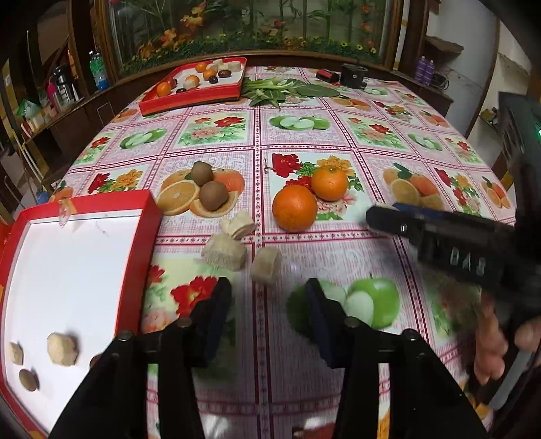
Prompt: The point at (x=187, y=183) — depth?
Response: It's about 19.7 centimetres away.

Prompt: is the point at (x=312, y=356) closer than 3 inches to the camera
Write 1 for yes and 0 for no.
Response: 0

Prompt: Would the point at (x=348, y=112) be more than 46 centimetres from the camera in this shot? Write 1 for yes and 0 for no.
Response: 0

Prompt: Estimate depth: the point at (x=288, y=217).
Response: Depth: 14.6 centimetres.

